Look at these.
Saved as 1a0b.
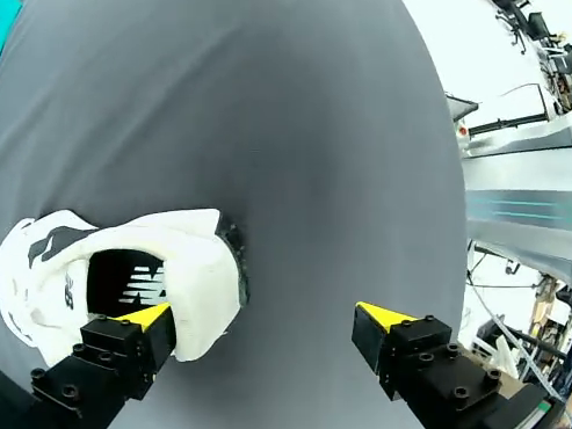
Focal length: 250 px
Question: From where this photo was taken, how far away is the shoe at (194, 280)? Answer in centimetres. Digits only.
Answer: 9.5

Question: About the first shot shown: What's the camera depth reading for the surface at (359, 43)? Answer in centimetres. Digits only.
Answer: 21.7

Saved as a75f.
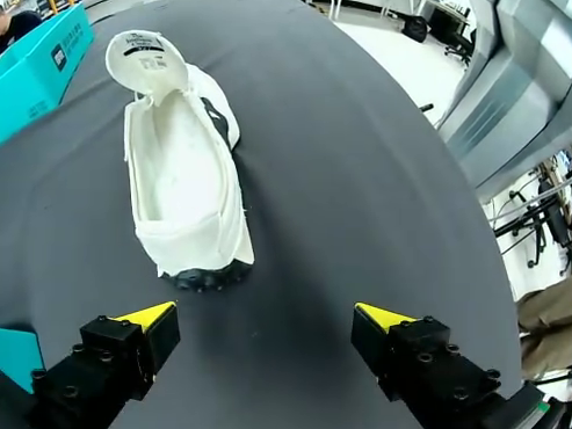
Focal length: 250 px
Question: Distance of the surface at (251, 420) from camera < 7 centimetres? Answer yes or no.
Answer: No.

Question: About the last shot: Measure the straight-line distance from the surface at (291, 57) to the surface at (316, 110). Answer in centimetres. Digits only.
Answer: 15.3

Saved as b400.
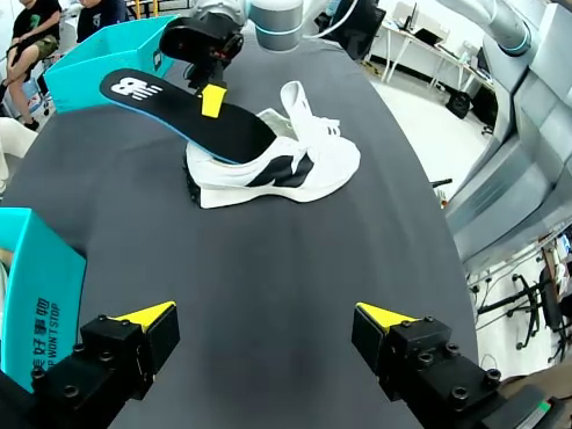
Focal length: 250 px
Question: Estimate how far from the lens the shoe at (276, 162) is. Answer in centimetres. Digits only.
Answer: 32.8

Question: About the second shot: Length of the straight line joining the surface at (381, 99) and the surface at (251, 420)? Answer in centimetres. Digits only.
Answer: 47.6

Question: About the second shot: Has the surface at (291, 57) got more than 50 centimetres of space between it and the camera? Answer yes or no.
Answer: No.

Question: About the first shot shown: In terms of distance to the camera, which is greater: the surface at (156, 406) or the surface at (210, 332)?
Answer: surface at (156, 406)

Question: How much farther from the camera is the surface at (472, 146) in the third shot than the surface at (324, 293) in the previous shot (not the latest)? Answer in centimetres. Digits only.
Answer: 215.6

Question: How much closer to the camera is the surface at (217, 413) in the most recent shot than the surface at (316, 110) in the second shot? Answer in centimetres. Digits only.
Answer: 11.4

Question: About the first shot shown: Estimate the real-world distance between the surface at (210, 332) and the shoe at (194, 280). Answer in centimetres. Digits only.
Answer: 2.9

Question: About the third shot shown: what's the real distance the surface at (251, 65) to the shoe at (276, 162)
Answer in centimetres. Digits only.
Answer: 48.7

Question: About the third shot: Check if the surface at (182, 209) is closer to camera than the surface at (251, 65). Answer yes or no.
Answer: Yes.

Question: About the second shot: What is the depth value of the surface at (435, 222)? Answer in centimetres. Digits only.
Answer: 27.9

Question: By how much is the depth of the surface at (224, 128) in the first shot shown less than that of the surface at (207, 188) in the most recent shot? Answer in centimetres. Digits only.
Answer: 13.8

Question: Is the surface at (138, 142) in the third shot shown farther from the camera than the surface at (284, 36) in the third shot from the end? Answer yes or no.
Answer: Yes.

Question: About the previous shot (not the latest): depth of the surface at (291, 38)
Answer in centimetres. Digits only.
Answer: 41.8

